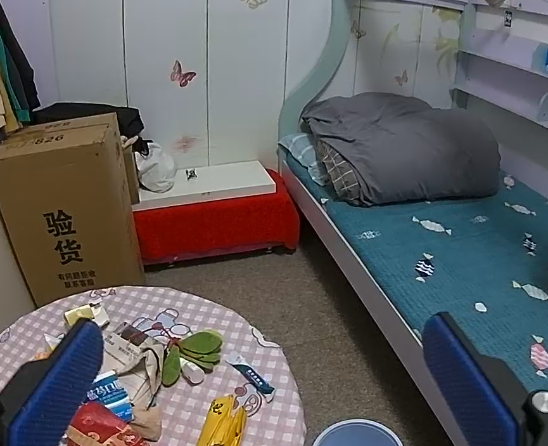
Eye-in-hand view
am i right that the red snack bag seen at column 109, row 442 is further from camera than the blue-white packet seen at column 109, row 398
no
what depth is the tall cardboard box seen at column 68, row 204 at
1175 mm
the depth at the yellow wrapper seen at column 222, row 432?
414 mm
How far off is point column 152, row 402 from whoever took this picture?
502 mm
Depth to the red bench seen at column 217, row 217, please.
1768 mm
